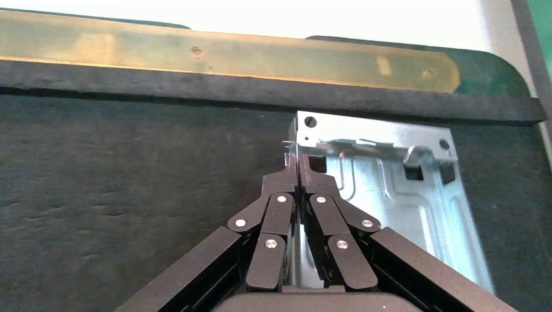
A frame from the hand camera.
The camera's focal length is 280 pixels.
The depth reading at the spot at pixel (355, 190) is seven inches.
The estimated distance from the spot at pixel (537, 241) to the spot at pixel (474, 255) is three inches.
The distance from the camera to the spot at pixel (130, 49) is eight inches.
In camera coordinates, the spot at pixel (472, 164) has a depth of eight inches.
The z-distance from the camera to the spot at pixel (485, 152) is nine inches.
